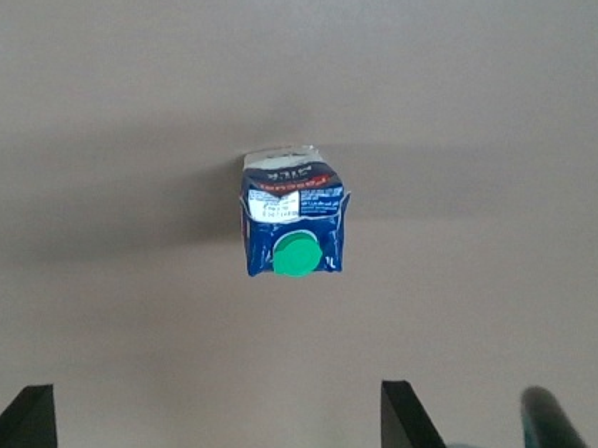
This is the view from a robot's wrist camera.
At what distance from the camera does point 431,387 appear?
about 668 millimetres
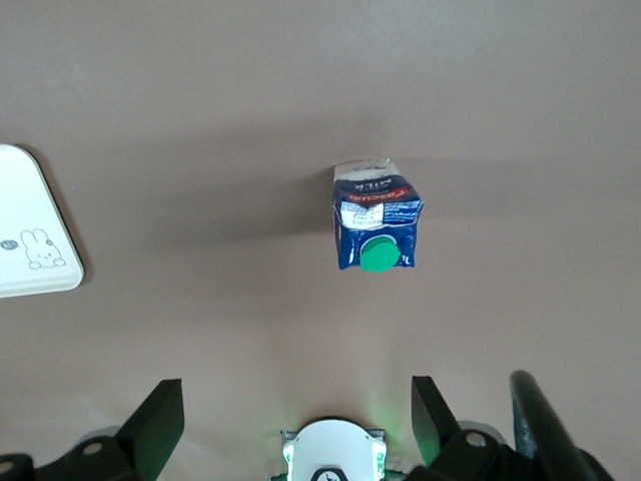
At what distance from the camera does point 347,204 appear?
about 320 millimetres
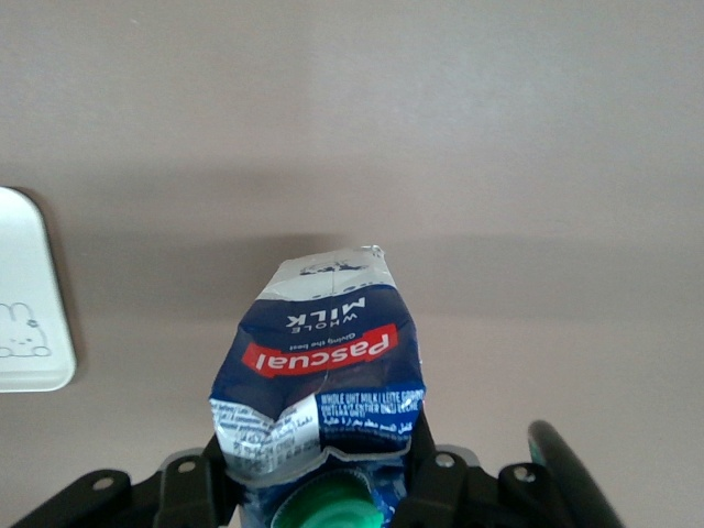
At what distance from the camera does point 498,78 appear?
about 381 millimetres
